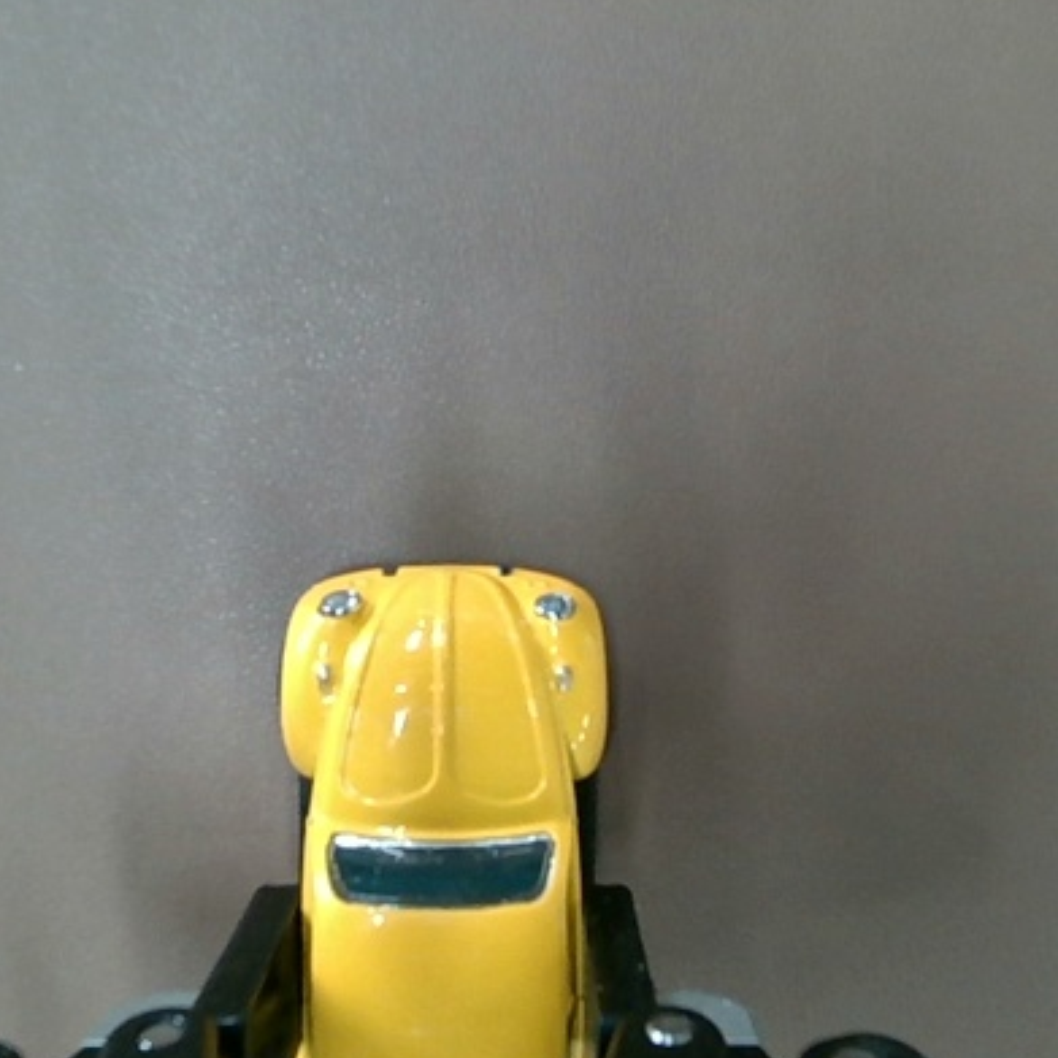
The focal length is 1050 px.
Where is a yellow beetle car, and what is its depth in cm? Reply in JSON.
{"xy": [439, 683], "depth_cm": 13.7}
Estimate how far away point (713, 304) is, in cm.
16.0
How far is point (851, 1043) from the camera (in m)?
0.110
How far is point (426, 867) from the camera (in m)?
0.132
